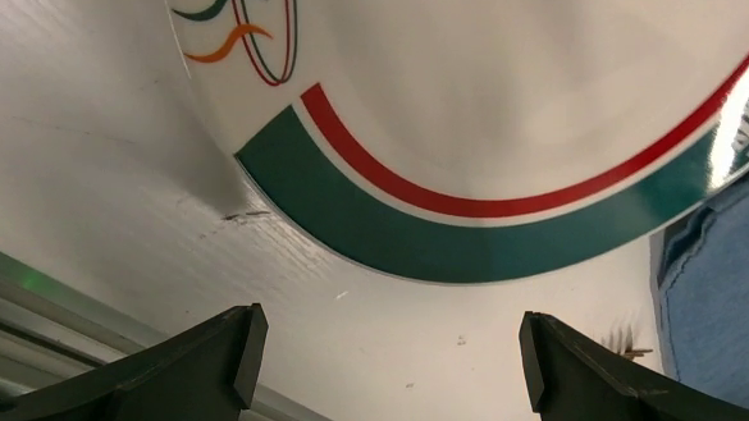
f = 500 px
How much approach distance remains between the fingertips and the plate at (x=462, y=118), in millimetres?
In the gripper's forward direction, the gap from the tips to the plate at (x=462, y=118) measures 52 millimetres.
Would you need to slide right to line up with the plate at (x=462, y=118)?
Yes
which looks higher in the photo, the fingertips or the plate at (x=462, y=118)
The plate at (x=462, y=118) is higher in the photo.
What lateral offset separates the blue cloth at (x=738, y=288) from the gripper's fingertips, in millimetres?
To line the gripper up with the blue cloth at (x=738, y=288), it needs to move 187 millimetres right.
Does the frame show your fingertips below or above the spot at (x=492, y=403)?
The fingertips appear above the spot at (x=492, y=403) in the frame.
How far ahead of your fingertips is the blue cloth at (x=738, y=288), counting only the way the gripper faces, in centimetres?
Along the gripper's pointing direction, the blue cloth at (x=738, y=288) lies ahead of the fingertips by 8.4 centimetres.
